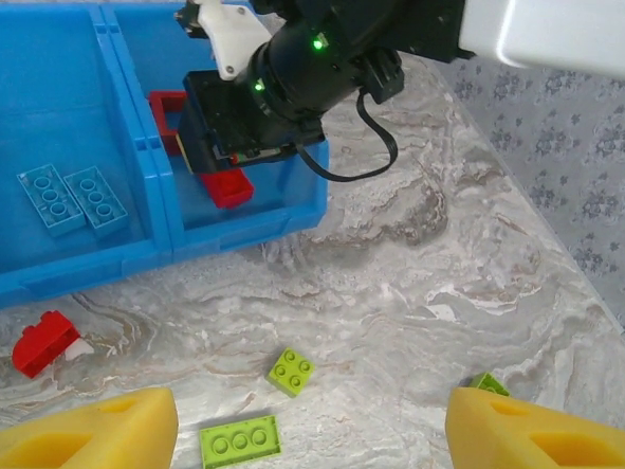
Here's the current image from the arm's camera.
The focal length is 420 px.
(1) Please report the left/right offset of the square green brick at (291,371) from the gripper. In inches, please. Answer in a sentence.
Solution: To be in line with the square green brick at (291,371), the fingertips should slide 0.6 in to the left.
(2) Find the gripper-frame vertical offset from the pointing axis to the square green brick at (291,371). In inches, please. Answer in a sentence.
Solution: In gripper coordinates, the vertical correction needed to align with the square green brick at (291,371) is 7.1 in down.
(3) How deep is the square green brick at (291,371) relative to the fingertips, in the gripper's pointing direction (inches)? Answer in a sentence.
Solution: Ignoring sideways offset, the square green brick at (291,371) is ahead of the fingertips along the gripper's axis by 8.6 in.
